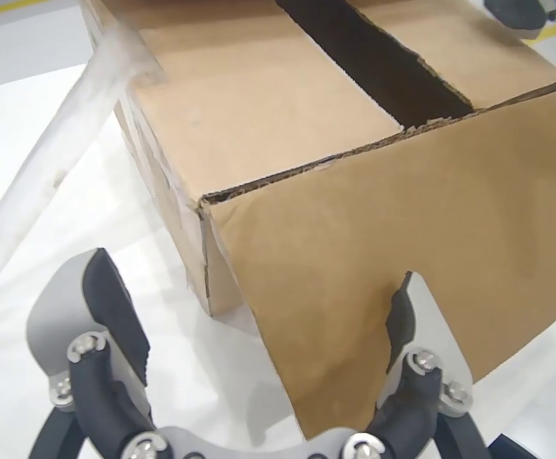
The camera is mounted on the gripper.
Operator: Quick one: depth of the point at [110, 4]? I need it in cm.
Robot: 17.7 centimeters
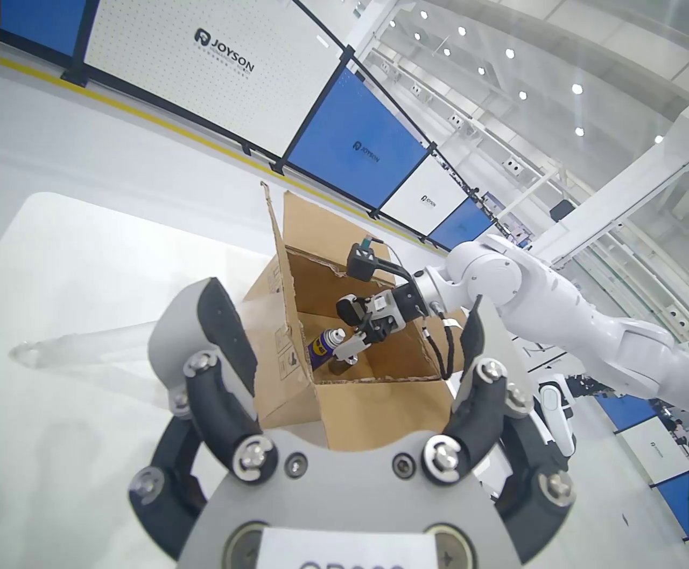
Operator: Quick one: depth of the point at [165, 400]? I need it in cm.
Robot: 32.6 centimeters
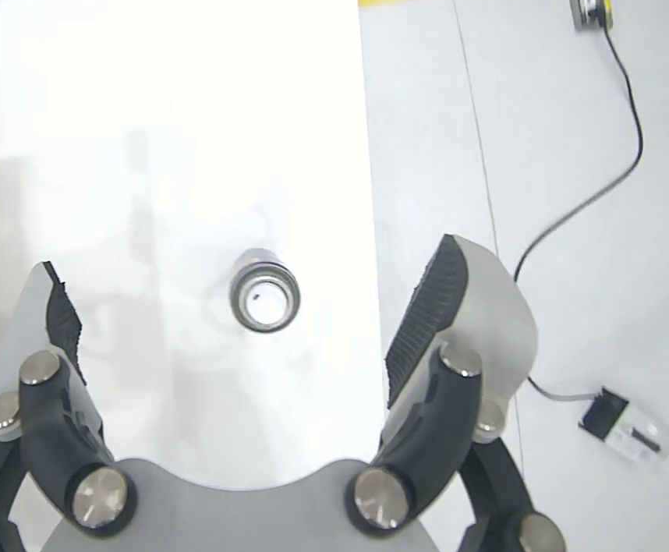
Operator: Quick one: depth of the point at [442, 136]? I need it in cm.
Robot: 96.0 centimeters
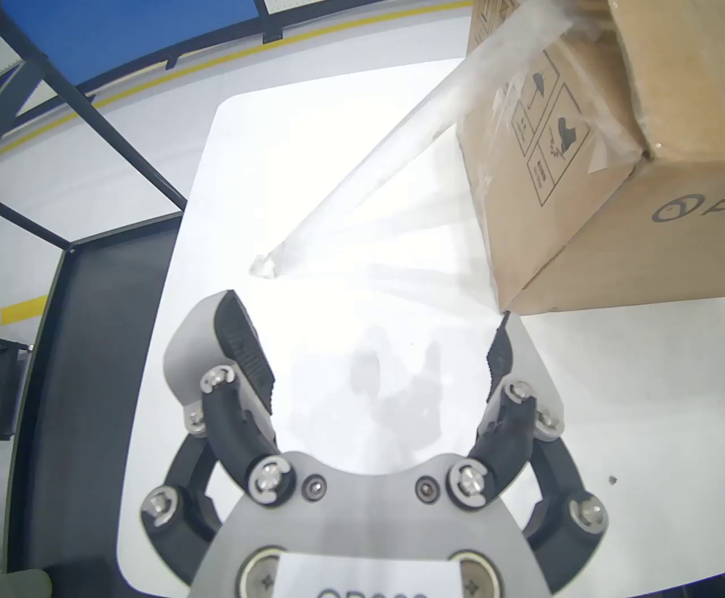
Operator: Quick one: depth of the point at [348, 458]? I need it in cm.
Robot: 20.7 centimeters
